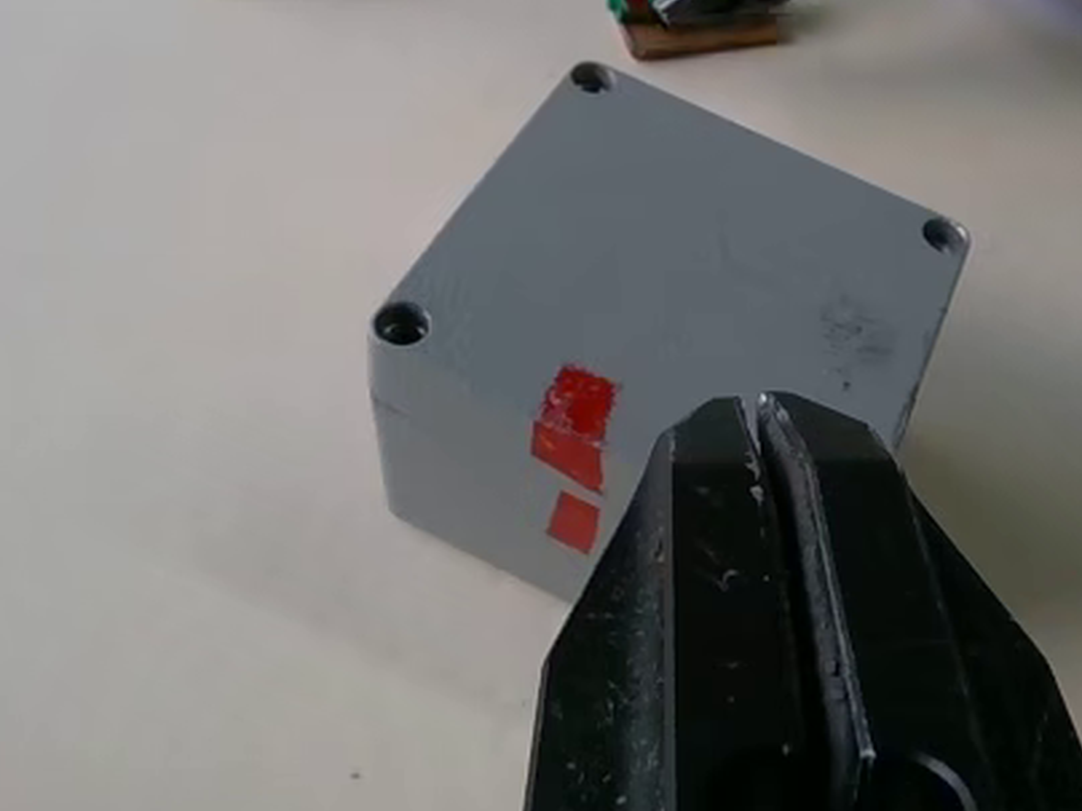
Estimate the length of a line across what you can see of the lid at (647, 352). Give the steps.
True span ≈ 9.0 cm
Opposite edges: (541, 590), (748, 129)
Span in the image = sqrt((748 - 541)^2 + (590 - 129)^2) = 505 px
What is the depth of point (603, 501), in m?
0.15
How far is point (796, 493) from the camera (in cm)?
7.5
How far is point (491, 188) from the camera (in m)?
0.17
